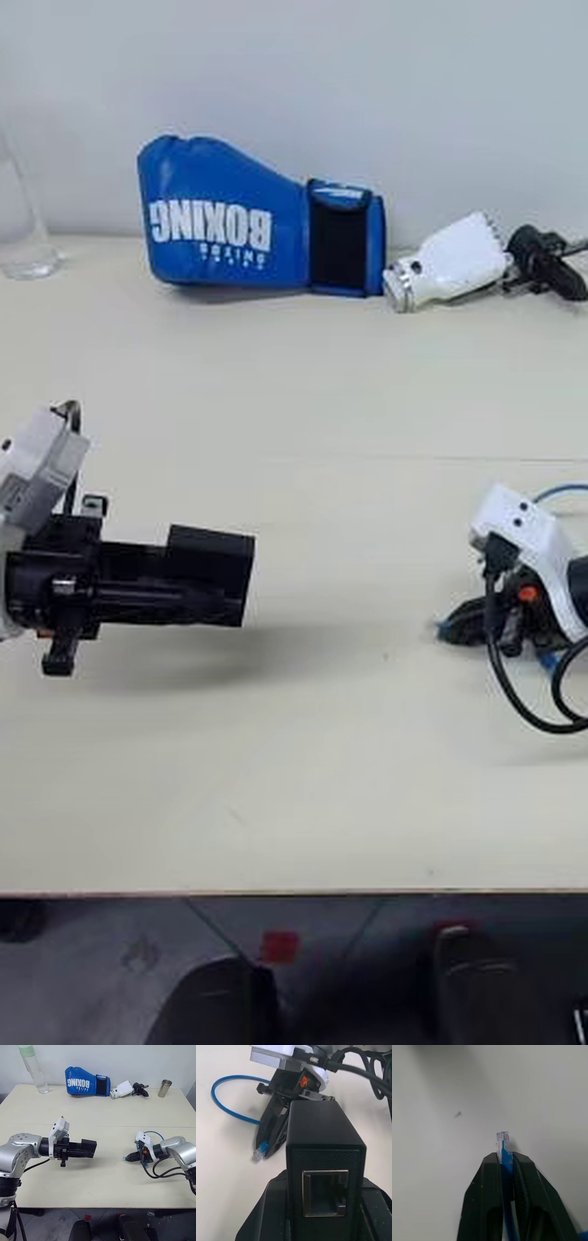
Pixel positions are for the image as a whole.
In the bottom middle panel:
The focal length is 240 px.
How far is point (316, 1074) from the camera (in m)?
0.26
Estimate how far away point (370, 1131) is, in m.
0.36
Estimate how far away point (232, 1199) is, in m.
0.23
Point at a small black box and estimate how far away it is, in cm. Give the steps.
Pixel: (325, 1195)
Edge pixels: (288, 1199), (359, 1199)
Size in the image = 359 - 288 = 71 px
True size ≈ 1.9 cm
Depth = focal length * true size / size in the image = 240 * 1.9 / 71 = 6.4 cm
